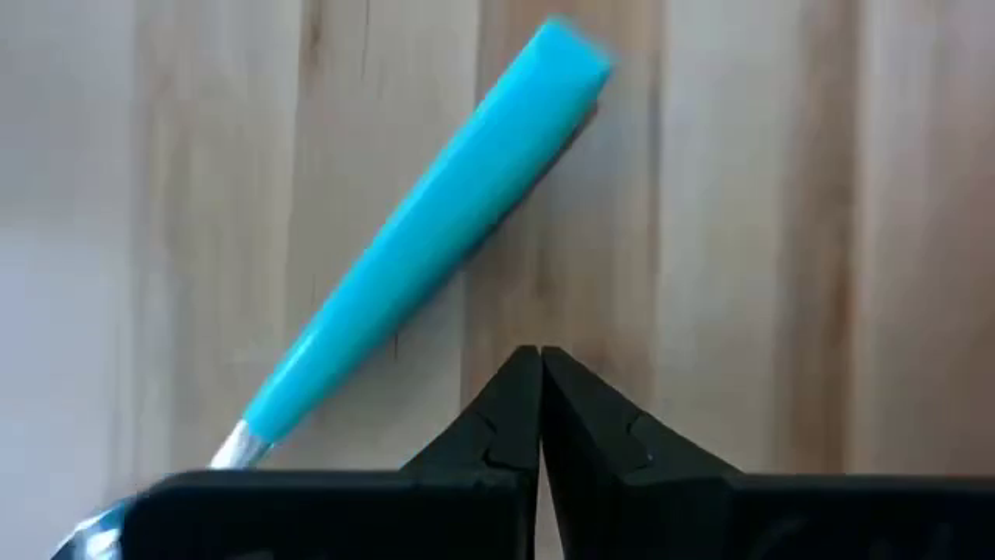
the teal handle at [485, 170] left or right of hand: left
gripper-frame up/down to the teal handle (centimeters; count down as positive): -4.2
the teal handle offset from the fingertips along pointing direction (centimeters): 0.6
